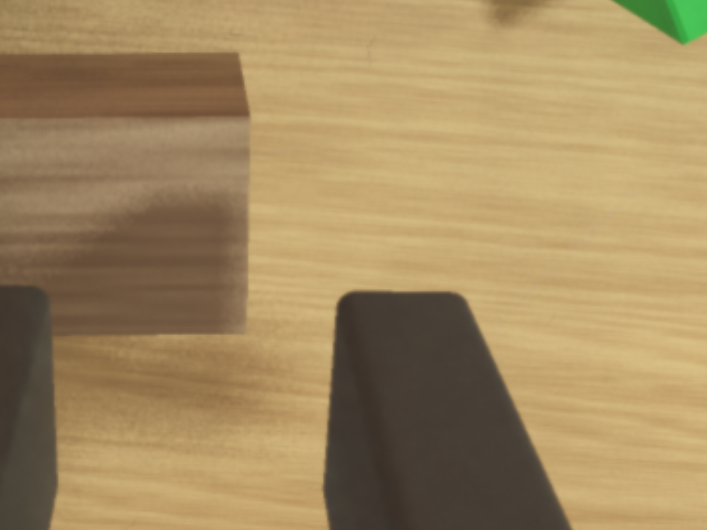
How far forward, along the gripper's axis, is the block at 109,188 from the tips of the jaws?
approx. 4.3 centimetres

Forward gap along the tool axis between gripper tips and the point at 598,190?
approx. 7.2 centimetres

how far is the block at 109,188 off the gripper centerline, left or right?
1.0 centimetres to the left

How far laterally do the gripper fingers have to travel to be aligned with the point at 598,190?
5.9 centimetres to the right

